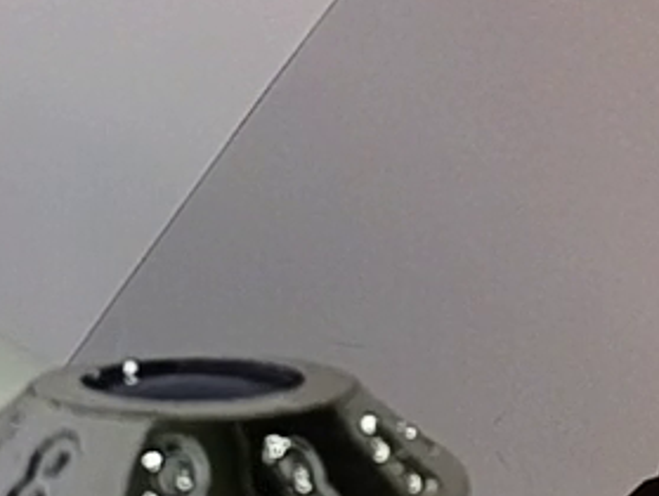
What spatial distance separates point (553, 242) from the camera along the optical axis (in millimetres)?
725

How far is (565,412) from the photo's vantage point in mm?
688

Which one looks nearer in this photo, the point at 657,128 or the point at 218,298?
the point at 657,128

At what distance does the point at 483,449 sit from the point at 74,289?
439mm

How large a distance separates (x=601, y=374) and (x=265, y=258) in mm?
350

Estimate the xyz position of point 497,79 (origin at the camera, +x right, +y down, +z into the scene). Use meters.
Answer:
(0.167, -0.167, 0.777)

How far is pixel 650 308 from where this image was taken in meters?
0.684

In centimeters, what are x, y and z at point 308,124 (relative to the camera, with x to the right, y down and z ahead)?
(-2.1, -12.9, 83.7)

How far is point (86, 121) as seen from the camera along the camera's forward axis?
68.6cm

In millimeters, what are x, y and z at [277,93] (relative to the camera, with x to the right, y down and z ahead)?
(-54, -167, 859)

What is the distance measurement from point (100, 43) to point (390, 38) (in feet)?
1.032

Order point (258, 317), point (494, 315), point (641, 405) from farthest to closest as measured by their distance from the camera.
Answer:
point (258, 317) > point (494, 315) > point (641, 405)

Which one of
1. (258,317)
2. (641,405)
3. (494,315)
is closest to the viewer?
(641,405)

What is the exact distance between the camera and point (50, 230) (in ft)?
2.384

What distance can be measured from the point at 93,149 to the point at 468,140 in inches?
14.03

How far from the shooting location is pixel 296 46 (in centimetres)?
86.4

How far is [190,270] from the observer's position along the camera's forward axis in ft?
2.775

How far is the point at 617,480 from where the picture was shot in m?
0.658

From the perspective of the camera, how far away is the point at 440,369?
2.412 feet

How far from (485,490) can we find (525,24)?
450mm

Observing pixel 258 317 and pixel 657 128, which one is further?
pixel 258 317

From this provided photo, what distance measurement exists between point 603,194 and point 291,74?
1.152ft

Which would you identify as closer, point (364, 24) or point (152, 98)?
point (152, 98)
